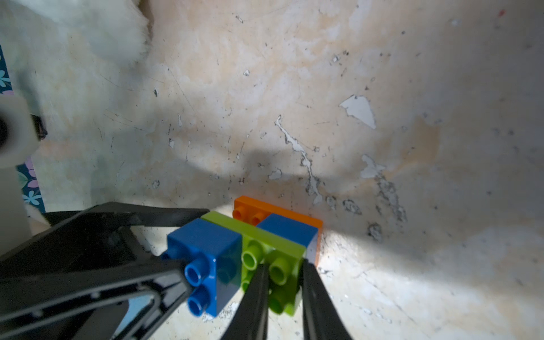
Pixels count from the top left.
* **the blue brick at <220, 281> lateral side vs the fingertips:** left
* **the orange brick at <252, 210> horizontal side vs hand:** left
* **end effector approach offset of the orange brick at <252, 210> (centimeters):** 3.3
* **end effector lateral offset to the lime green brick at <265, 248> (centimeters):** left by 0.7
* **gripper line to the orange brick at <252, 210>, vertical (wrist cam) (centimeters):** up by 1.1
